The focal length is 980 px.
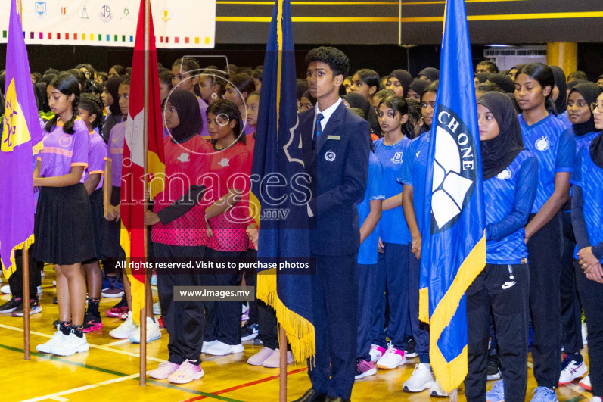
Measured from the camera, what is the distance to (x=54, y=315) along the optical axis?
7.37 metres

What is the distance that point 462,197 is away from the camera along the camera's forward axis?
454 cm

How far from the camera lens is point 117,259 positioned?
7.60 m

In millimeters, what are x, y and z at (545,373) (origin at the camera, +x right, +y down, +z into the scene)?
(1262, 895, 5245)

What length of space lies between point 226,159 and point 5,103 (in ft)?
5.11

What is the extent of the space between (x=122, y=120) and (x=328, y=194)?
2588mm

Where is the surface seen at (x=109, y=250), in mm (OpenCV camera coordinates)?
(-1437, 369, 7227)

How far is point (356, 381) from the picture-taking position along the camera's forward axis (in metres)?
5.96

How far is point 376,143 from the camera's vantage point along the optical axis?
20.1 ft

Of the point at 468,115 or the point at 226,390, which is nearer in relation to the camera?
the point at 468,115

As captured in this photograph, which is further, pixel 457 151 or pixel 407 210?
pixel 407 210

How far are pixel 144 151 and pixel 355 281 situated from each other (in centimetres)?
149

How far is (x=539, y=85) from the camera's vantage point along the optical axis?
534 cm

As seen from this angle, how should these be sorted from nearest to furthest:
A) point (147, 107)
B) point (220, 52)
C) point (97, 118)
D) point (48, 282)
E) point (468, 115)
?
point (468, 115)
point (147, 107)
point (97, 118)
point (48, 282)
point (220, 52)

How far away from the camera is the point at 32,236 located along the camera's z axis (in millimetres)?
6184

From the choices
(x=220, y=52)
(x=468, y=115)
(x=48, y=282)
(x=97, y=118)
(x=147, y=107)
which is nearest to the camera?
(x=468, y=115)

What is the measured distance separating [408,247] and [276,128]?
152cm

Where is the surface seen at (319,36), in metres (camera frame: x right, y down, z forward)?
(0.36, -3.35, 19.94)

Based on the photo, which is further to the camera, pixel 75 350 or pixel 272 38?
pixel 75 350

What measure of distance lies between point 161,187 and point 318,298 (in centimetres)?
126

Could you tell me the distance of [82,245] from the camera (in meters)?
6.25

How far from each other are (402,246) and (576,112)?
135cm

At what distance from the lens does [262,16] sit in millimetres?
19219
